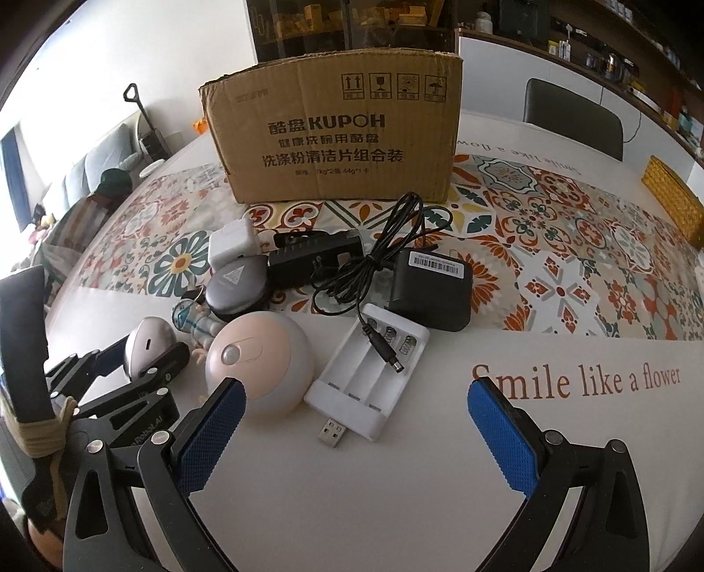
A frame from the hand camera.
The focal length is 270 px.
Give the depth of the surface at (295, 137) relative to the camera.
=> 20.2 centimeters
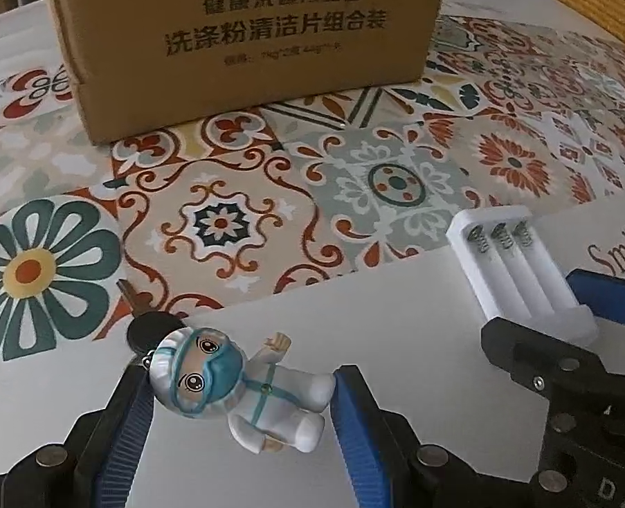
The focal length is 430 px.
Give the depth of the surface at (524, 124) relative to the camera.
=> 27.3 centimeters
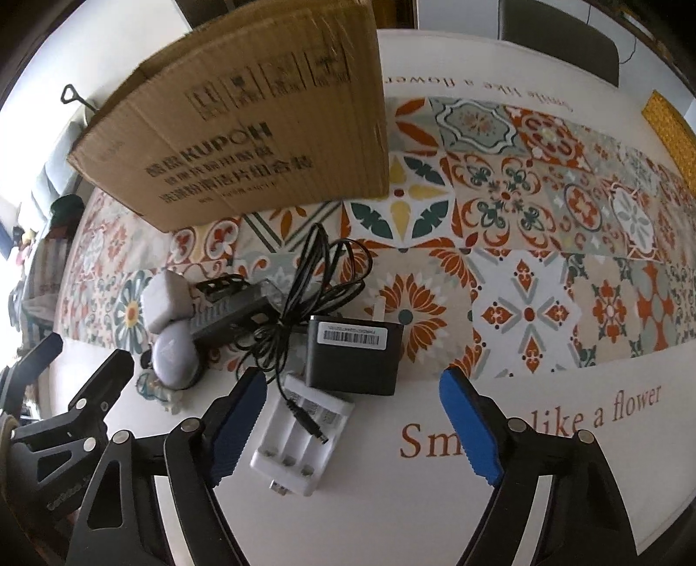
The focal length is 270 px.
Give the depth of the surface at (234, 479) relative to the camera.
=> 15.9 centimeters
